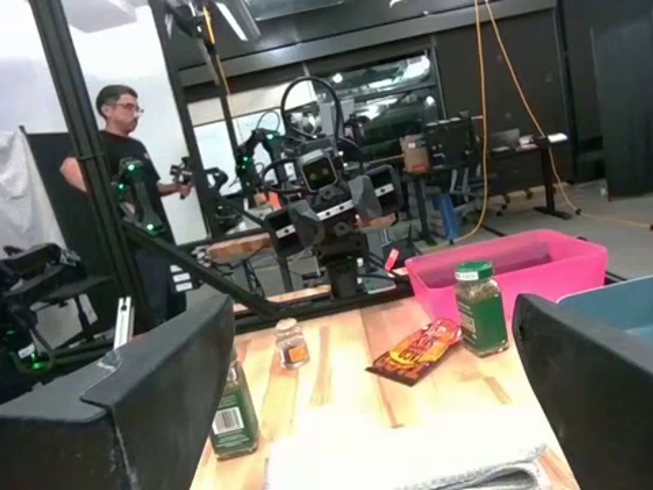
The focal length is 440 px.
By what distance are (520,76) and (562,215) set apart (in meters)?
1.24

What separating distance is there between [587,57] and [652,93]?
56.9cm

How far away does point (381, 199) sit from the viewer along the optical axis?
1.987ft

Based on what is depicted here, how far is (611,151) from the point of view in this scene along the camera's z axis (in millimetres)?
3524

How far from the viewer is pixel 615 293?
481mm

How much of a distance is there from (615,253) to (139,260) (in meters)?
3.15

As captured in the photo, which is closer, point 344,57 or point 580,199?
point 344,57

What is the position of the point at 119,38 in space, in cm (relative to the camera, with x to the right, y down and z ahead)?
(-83.5, -83.1, 180.0)

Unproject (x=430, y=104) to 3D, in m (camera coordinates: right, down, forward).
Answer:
(0.859, -1.159, 3.610)

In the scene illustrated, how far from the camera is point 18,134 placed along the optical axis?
3.78 metres

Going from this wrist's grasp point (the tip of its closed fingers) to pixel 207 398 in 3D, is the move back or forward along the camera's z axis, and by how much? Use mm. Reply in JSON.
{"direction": "back", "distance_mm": 18}

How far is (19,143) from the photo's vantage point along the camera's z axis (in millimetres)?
3780

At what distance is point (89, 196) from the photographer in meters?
0.74

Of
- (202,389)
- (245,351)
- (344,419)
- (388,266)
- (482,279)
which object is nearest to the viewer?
(202,389)

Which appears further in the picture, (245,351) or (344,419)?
(245,351)

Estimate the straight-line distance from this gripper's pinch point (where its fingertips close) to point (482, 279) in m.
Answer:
0.42

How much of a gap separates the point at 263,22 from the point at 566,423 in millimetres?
3933

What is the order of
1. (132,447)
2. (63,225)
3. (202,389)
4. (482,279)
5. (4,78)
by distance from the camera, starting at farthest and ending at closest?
(63,225), (4,78), (482,279), (202,389), (132,447)

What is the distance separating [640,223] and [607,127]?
82.5 cm

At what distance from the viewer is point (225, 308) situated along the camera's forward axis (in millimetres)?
100

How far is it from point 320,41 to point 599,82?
2255 millimetres

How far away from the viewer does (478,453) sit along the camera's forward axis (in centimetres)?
32.7

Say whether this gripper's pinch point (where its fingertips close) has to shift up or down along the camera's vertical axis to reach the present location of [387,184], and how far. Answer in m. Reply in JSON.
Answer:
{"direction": "up", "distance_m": 0.101}

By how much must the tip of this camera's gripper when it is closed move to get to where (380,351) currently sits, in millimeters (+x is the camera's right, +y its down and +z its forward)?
(58, 125, 483)

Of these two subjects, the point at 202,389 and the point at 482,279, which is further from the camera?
the point at 482,279

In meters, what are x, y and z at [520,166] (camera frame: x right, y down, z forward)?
(1.630, -0.657, 3.652)

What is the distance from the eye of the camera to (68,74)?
0.72 metres
